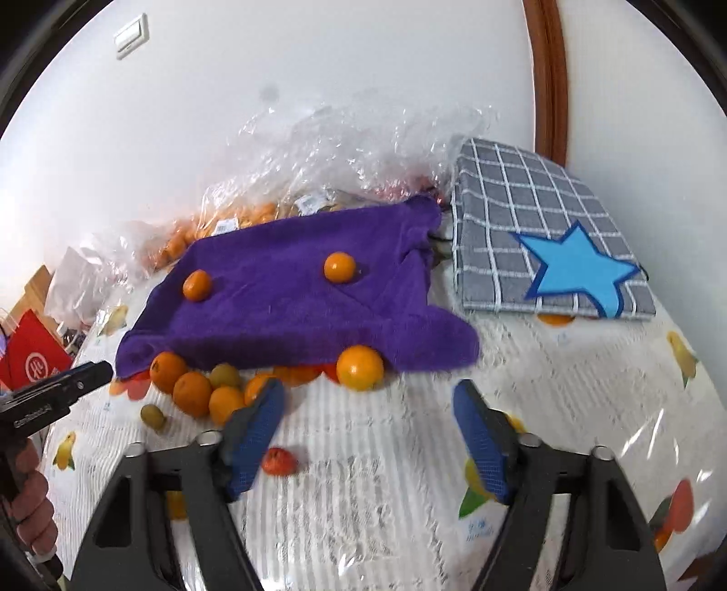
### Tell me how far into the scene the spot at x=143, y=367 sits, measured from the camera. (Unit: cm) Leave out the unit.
24.5

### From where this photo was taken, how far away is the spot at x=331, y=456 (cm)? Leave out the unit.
17.3

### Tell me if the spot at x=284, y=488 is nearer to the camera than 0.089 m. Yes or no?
No

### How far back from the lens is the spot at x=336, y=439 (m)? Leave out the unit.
0.181

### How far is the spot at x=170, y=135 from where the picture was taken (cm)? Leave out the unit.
37.0

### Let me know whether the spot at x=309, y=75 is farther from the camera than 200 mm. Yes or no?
Yes

